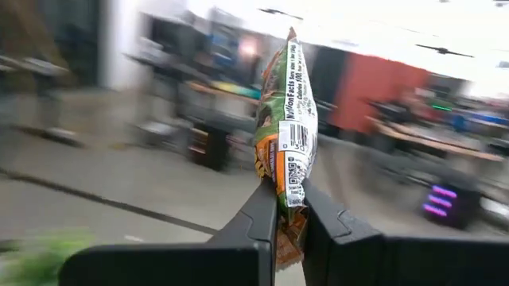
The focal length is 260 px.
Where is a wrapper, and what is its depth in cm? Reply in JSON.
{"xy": [287, 118], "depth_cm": 10.3}
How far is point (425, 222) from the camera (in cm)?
261.5
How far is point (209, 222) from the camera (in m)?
2.066
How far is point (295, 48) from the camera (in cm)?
12.2
